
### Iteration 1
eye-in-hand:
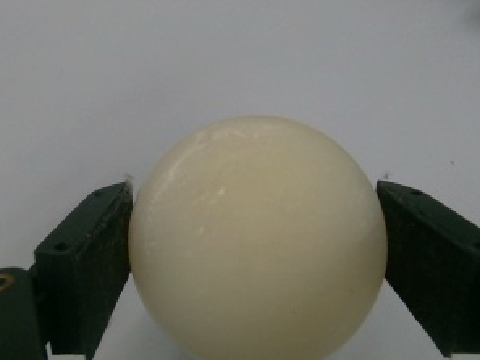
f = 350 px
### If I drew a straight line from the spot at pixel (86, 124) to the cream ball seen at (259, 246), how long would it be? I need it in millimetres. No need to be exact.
148 mm


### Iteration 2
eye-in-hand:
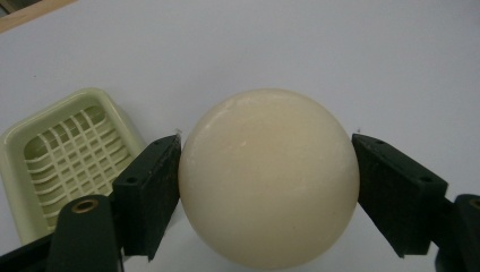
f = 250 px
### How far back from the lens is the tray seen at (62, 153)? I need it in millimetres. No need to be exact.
187 mm

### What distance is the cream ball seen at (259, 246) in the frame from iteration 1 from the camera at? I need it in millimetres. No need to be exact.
78 mm

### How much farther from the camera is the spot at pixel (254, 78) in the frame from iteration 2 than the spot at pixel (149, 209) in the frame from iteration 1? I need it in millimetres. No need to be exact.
149 mm

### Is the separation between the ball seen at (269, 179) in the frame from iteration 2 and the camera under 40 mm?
no

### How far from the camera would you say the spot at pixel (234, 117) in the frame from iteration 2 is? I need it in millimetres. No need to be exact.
85 mm

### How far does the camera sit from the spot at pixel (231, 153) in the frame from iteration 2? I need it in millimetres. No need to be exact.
81 mm

